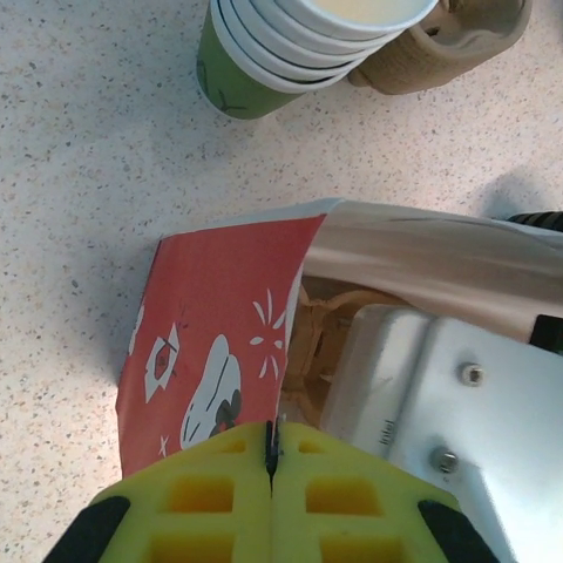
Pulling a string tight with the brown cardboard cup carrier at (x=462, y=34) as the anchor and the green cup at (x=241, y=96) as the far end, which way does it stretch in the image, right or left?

left

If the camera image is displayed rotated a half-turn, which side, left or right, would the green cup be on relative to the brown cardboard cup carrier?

right

